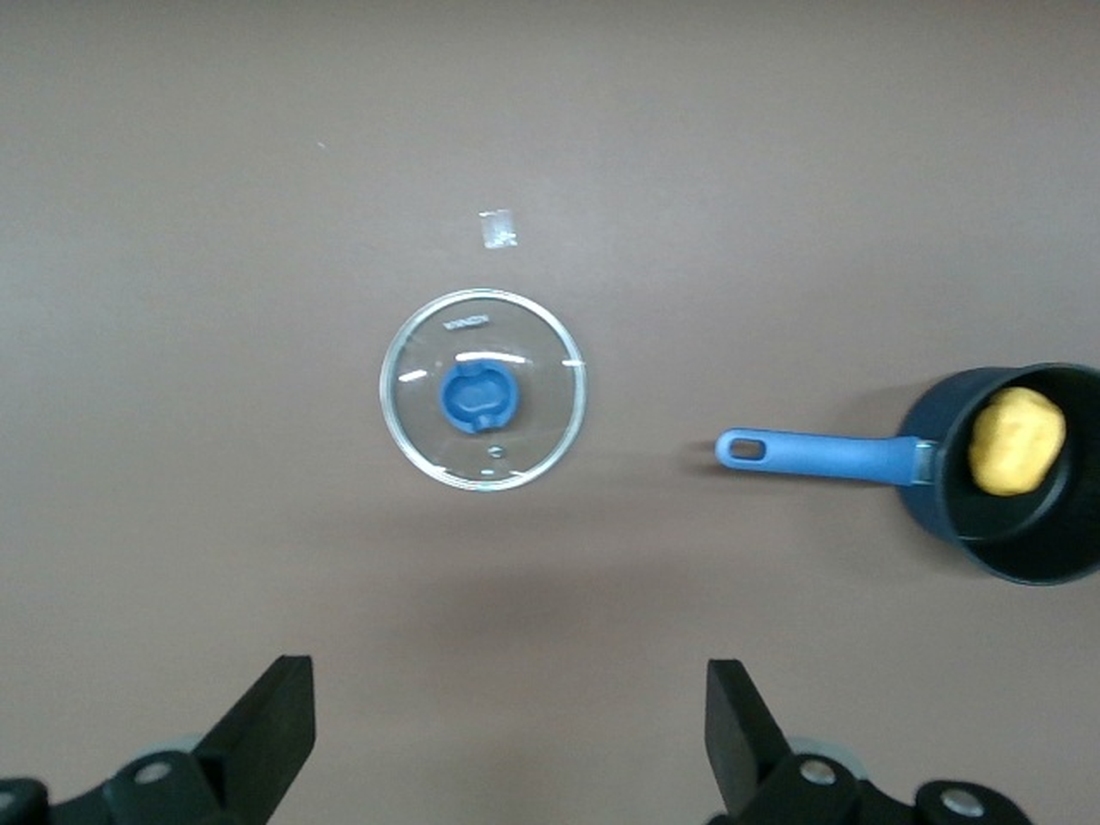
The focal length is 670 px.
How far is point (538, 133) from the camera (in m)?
0.54
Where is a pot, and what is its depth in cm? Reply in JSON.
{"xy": [966, 513], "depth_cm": 57.4}
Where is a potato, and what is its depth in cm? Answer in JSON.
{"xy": [1011, 440], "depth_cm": 50.9}
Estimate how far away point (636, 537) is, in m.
0.59
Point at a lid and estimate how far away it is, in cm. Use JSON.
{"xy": [482, 391], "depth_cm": 54.5}
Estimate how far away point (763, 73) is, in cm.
53.1
